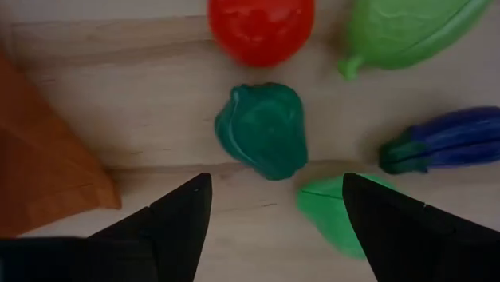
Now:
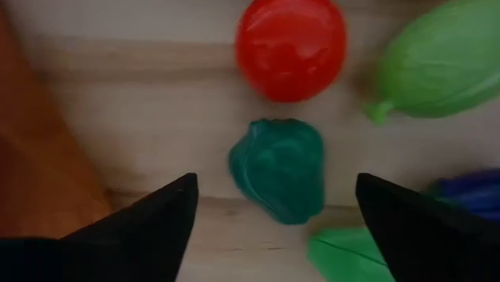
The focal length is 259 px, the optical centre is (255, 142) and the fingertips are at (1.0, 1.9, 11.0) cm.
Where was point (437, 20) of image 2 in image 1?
out of view
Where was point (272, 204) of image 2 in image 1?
[261, 163]
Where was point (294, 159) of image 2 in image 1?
[275, 119]
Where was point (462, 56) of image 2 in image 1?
[420, 7]
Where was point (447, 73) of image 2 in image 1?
[408, 24]
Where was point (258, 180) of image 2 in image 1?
[245, 143]
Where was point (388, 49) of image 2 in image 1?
[355, 6]
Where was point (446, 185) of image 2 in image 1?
[415, 131]
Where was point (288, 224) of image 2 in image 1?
[276, 179]
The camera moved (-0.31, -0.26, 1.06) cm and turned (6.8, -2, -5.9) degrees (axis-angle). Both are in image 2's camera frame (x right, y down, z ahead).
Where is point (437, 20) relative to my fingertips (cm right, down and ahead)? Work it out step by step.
Same point in image 1: out of view, so can't triangulate
Estimated depth ≈ 11.1 cm
Right of the camera = (x - centre x) * depth / focal length = (437 - 255) * 11.1 / 259 = 7.8 cm
Down from the camera = (y - centre y) * depth / focal length = (20 - 142) * 11.1 / 259 = -5.2 cm
From the fingertips = (right, down, depth) - fingertips = (7.8, -5.2, 11.1) - (1.0, 1.9, 11.0) = (6.8, -7.1, 0.1) cm
Between the fingers? no
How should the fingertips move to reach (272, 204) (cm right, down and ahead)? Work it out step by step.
Same point in image 1: (261, 163)
Lens distortion: small
With the camera's turn undone = (261, 163) rotated by (-6.8, 2, 5.9) degrees = (266, 195)
Disparity in y = 195 - 204 = -9 px, too small to triangulate
Estimated depth ≈ 12.6 cm
Right of the camera = (x - centre x) * depth / focal length = (272 - 255) * 12.6 / 259 = 0.8 cm
Down from the camera = (y - centre y) * depth / focal length = (204 - 142) * 12.6 / 259 = 3.0 cm
From the fingertips = (right, down, depth) - fingertips = (0.8, 3.0, 12.6) - (1.0, 1.9, 11.0) = (-0.2, 1.1, 1.6) cm
Between the fingers? maybe
